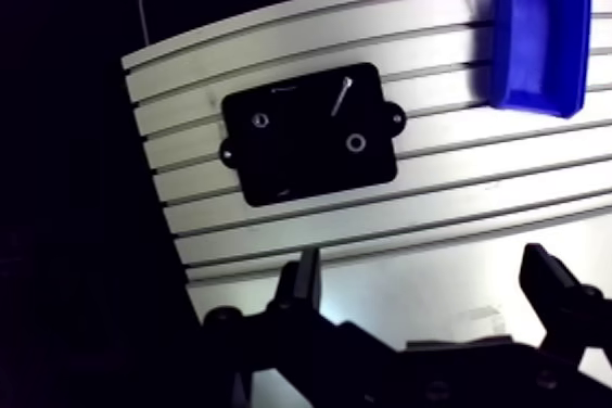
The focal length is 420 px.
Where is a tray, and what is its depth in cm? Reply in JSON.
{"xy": [303, 174], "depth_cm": 52.5}
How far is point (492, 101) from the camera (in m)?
0.473
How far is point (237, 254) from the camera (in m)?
0.579
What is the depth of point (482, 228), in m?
0.549
